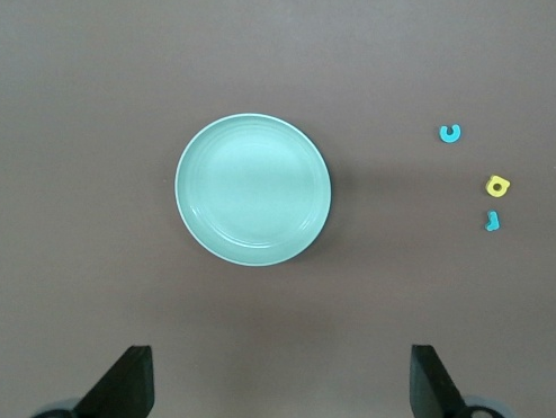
Query: Edge to edge, how wide is the green plate at (253, 189) in cm?
Result: 19.8 cm
Query: The green plate at (253, 189) is how far from the camera in cm?
Result: 57.0 cm
